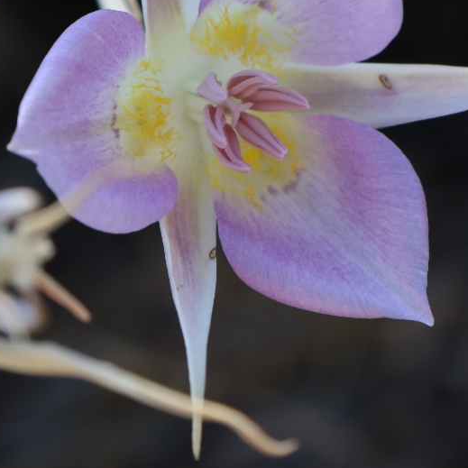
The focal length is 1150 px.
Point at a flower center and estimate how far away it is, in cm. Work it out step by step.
Position in the image: (240, 118)
Opposite edges: (216, 157), (272, 76)
Span in the image = sqrt((272 - 216)^2 + (157 - 76)^2) = 98 px
True span ≈ 1.4 cm
Depth = focal length * true span / span in the image = 1150 * 1.4 / 98 = 16.4 cm
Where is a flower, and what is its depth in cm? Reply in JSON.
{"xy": [256, 109], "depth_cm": 16.9}
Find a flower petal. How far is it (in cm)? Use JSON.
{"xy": [413, 87], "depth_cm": 16.3}
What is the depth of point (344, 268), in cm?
16.0
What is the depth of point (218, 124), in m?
0.163
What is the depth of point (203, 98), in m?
0.171
